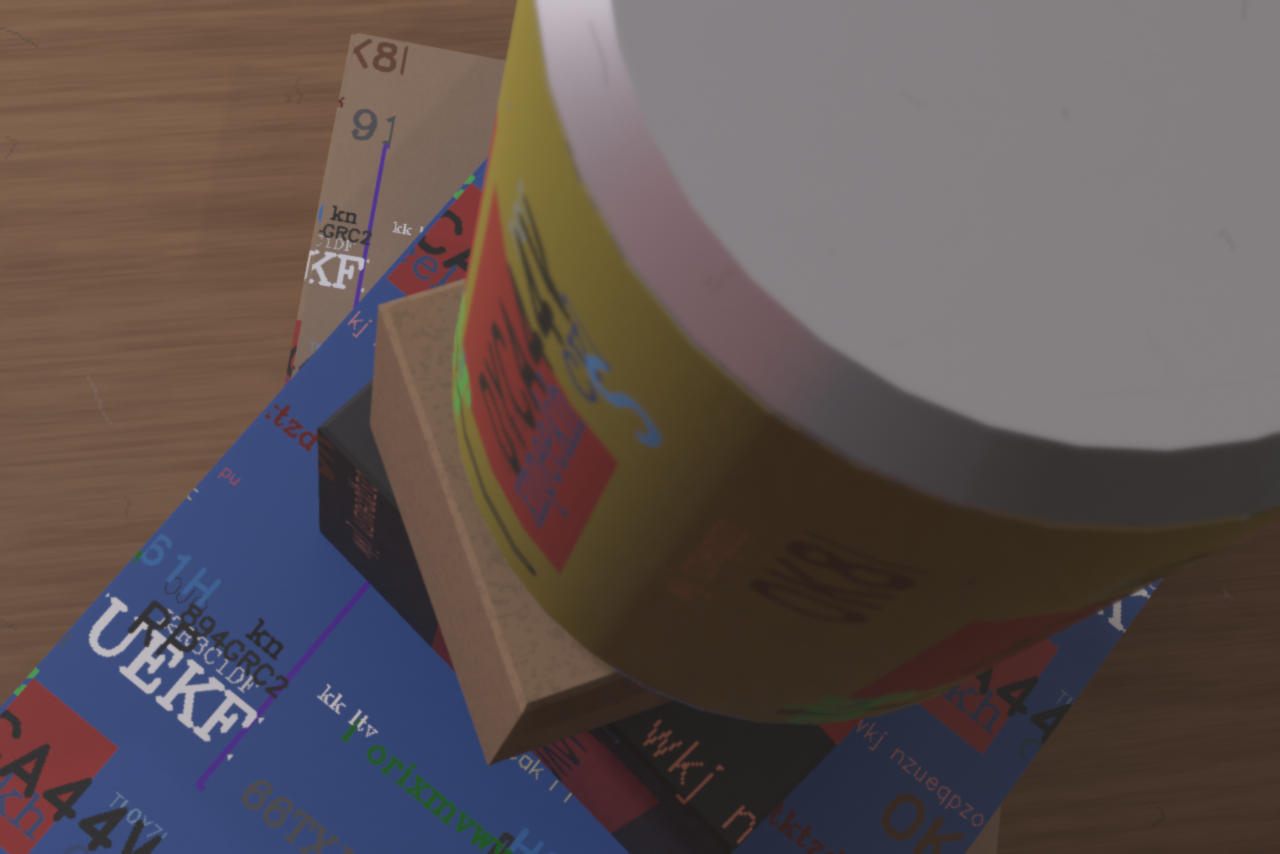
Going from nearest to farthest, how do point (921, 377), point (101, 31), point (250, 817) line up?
point (921, 377) < point (250, 817) < point (101, 31)

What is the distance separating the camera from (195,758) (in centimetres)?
35.8

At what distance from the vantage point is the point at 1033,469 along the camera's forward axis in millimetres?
141

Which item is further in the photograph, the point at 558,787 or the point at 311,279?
the point at 311,279

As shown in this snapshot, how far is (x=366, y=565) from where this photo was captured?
0.36 meters

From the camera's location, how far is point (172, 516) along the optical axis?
0.37 meters

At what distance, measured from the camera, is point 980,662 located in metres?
0.21

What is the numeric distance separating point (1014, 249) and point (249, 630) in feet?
0.79

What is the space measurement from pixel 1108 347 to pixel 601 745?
18.0cm

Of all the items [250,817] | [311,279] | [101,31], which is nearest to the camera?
[250,817]

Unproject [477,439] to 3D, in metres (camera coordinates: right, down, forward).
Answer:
(-0.016, 0.001, 0.226)

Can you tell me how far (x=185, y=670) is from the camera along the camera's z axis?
0.36m

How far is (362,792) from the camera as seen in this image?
360mm

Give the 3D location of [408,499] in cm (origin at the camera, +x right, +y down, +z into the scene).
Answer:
(-2.9, 0.9, 28.5)

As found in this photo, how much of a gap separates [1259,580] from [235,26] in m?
0.23

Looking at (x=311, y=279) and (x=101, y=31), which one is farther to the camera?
(x=101, y=31)

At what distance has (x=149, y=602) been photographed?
363 mm

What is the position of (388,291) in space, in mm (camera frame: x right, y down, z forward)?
(-42, -23, 381)

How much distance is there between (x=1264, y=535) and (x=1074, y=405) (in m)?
0.32

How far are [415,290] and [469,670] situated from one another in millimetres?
116

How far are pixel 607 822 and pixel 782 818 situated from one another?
0.03 m

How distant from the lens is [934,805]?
1.218 ft

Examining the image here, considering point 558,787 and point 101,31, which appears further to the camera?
point 101,31
